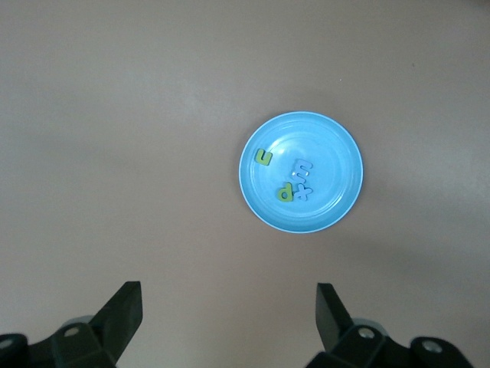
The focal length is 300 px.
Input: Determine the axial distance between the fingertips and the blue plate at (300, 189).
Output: 34.1 cm.
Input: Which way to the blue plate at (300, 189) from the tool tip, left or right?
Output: Right.
